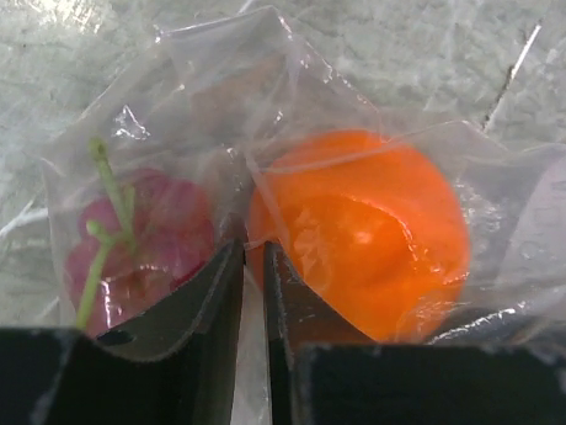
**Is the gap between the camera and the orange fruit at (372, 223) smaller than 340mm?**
Yes.

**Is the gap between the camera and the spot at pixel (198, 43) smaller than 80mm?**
No.

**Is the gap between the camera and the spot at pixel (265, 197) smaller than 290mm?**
Yes.

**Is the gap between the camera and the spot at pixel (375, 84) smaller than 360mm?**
Yes.

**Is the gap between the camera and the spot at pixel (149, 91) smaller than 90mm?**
No.

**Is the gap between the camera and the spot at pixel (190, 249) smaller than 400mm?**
Yes.

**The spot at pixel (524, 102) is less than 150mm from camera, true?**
No.

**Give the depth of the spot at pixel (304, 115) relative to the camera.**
The camera is 187mm from the spot at pixel (304, 115).

